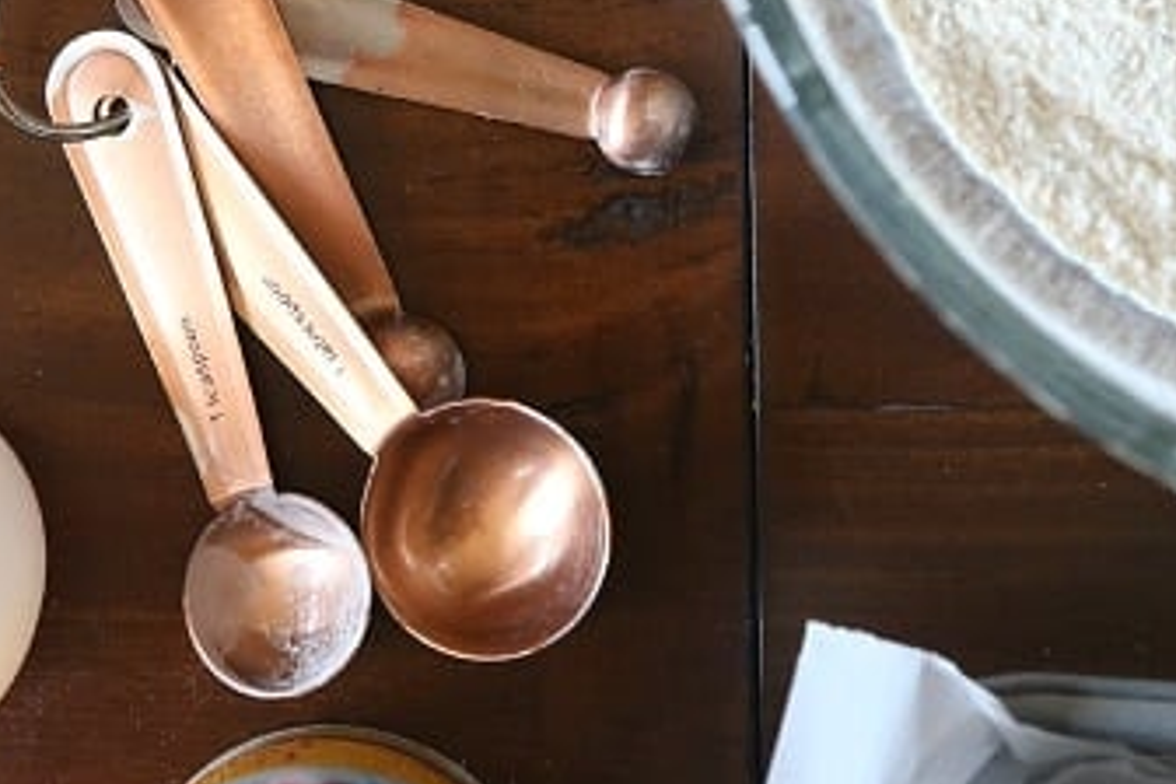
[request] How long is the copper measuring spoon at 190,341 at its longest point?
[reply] Approximately 11.1 cm
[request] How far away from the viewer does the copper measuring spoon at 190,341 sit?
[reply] Approximately 59.2 cm
